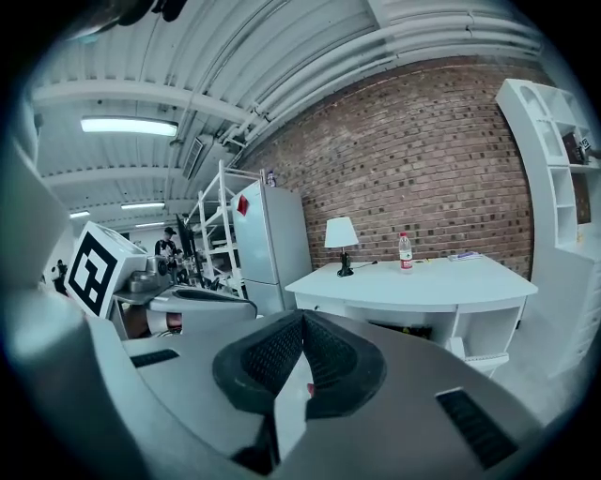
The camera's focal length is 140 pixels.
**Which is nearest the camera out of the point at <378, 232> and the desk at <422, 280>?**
Of the point at <378, 232> and the desk at <422, 280>, the shallower in depth is the desk at <422, 280>.

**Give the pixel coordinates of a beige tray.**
No beige tray in view, so I can't say.

